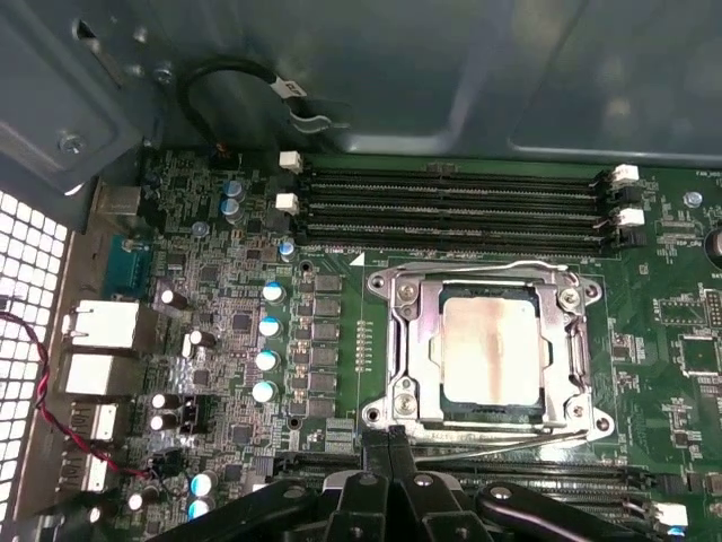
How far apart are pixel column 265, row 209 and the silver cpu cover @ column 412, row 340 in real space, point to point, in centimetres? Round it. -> Approximately 9 centimeters.
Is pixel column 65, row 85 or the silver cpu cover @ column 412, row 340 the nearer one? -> Pixel column 65, row 85 is in front.
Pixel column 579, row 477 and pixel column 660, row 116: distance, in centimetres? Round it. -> About 15 centimeters apart.
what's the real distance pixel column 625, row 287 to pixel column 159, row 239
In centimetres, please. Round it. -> About 21 centimeters, straight-line.
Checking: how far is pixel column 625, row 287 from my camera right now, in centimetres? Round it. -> Looks like 20 centimeters.
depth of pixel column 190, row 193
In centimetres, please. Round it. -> The depth is 21 centimeters.
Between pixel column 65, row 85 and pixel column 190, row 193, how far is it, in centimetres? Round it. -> They're about 8 centimeters apart.
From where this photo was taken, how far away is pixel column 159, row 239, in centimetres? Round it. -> It's 20 centimeters away.
